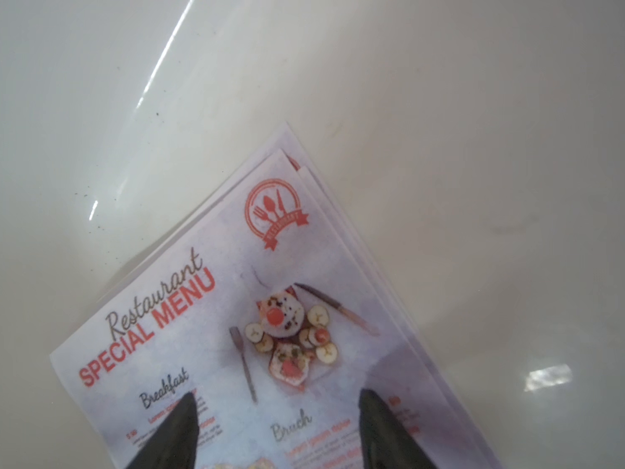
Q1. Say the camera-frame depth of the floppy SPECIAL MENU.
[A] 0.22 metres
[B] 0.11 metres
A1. [B]

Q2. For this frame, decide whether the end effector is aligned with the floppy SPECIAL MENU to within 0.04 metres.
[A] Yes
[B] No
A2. [A]

